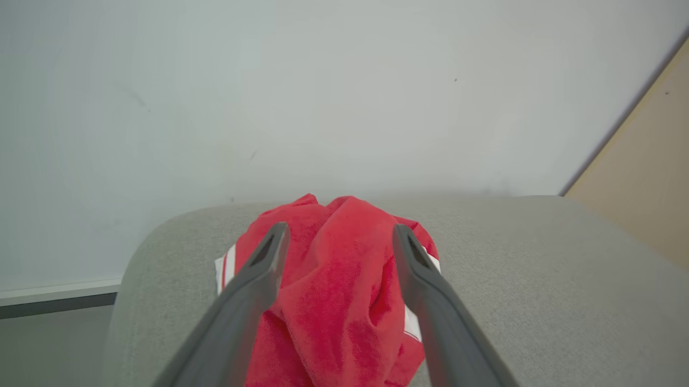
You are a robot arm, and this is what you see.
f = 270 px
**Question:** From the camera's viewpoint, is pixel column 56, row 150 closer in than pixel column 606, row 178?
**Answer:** Yes

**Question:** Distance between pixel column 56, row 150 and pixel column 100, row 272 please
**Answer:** Roughly 24.1 centimetres

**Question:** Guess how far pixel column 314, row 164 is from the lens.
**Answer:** Roughly 48.9 centimetres

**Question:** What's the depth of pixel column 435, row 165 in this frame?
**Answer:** Roughly 59.4 centimetres

